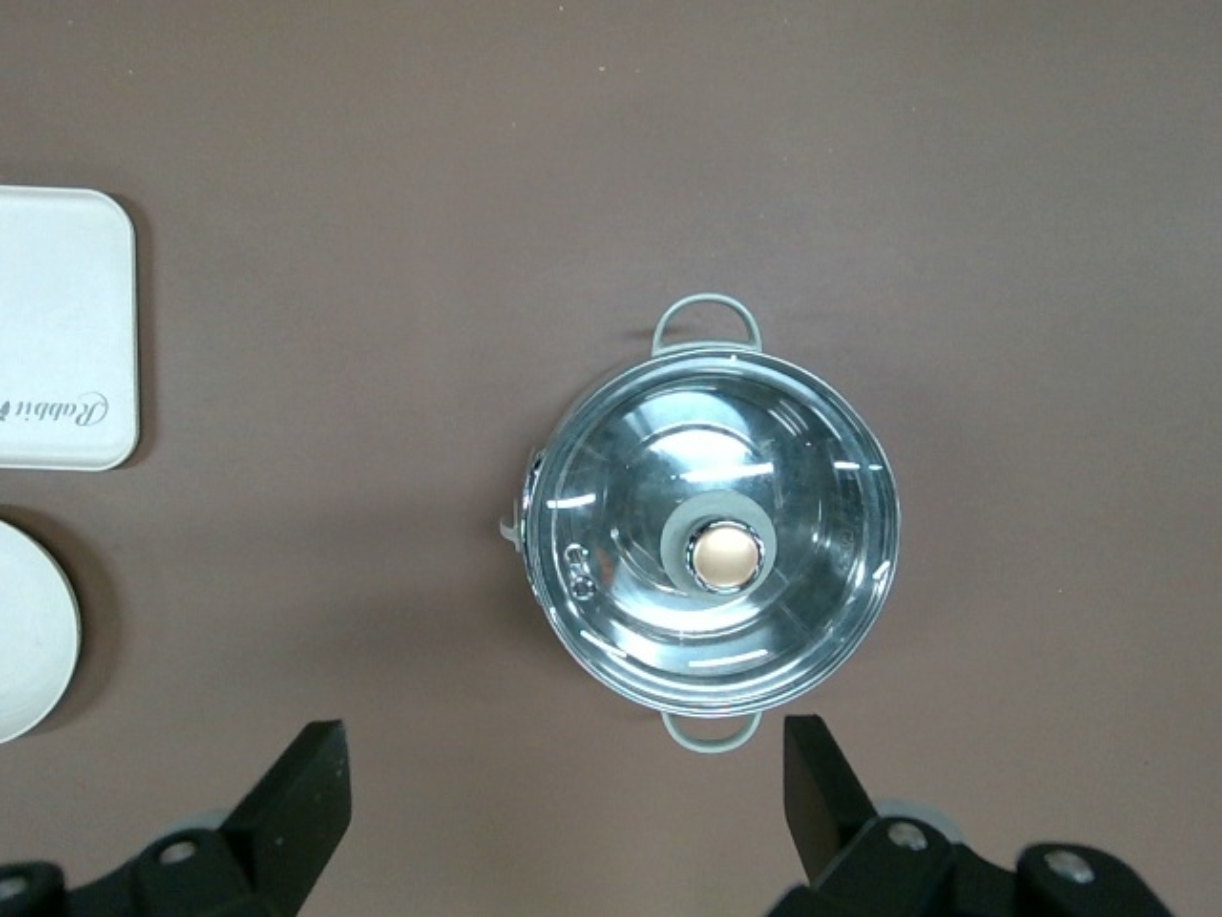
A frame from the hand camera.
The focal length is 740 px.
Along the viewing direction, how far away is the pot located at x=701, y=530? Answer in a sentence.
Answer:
In this image, the depth of the pot located at x=701, y=530 is roughly 431 mm.
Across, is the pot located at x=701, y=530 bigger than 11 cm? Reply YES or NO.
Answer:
YES
